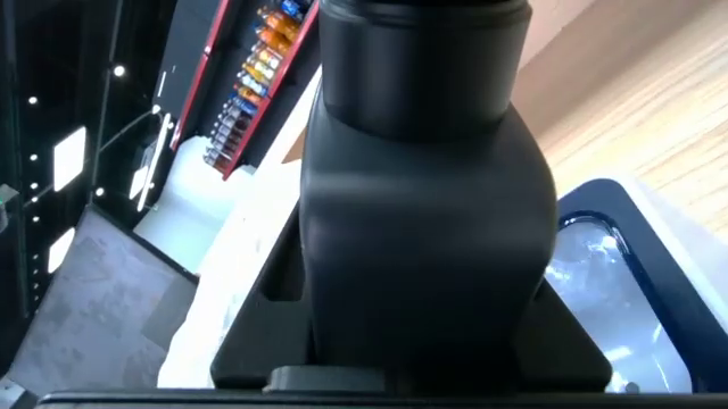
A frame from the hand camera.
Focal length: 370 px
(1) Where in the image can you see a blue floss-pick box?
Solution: Blue floss-pick box not visible
